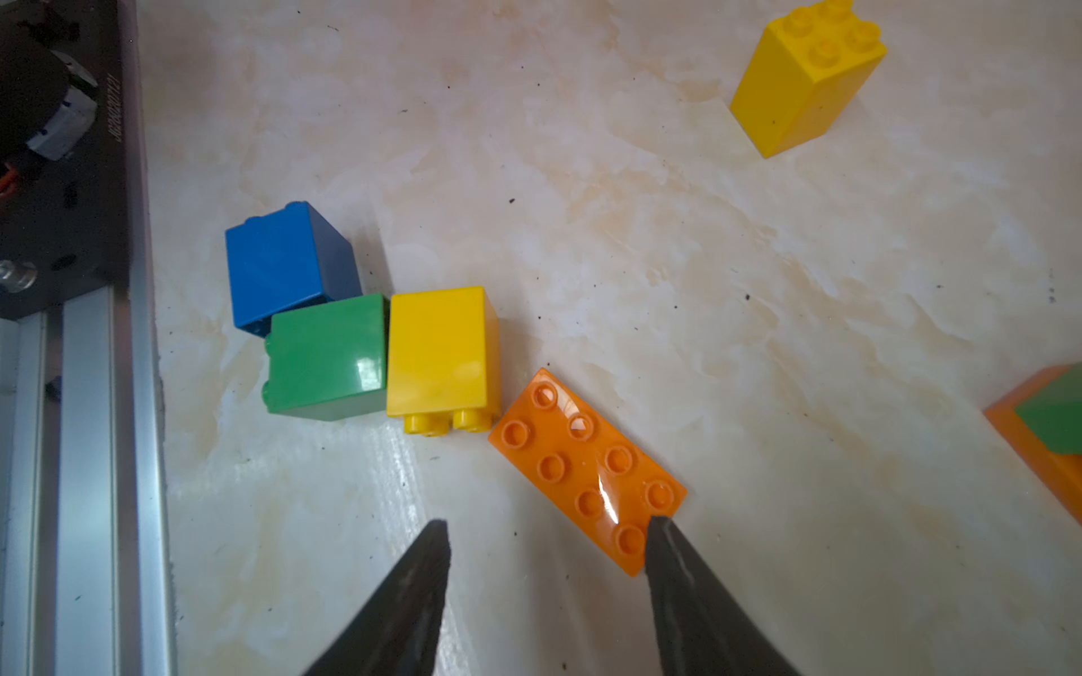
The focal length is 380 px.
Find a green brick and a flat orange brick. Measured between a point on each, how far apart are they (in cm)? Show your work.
Green brick: pixel (324, 357), depth ≈ 12.4 cm
Flat orange brick: pixel (586, 471), depth ≈ 13.0 cm
Offset across the image ≈ 9.4 cm
Depth offset = 13.0 − 12.4 = 0.6 cm
Distance = √(offset across the image² + depth offset²) = √(9.4² + 0.6²) = 9.4 cm
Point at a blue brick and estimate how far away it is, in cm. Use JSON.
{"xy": [286, 263], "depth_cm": 13.6}
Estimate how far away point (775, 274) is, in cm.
15.7
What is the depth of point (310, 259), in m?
0.136
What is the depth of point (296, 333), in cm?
12.7
